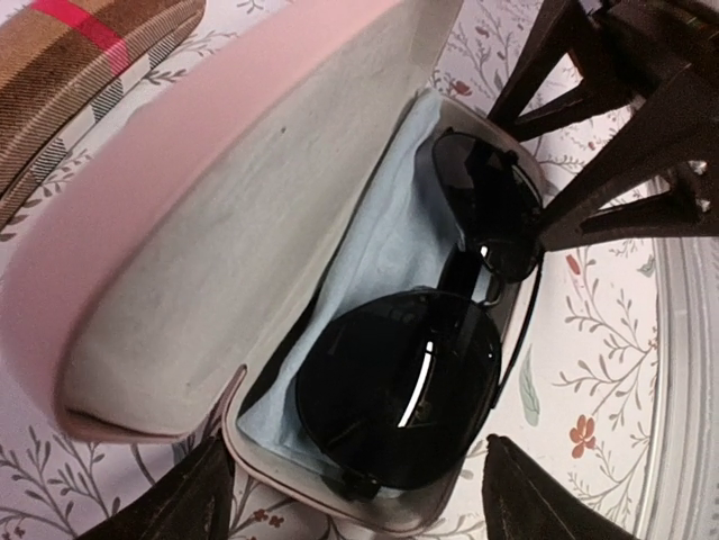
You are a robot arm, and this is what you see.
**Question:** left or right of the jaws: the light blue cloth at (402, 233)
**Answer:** right

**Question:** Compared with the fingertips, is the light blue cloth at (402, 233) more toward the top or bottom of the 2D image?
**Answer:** top

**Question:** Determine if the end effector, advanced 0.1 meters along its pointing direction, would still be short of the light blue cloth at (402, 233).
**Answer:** no

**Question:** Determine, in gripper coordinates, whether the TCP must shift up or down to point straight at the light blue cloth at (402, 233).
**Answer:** up

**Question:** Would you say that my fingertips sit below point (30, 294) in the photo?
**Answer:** yes

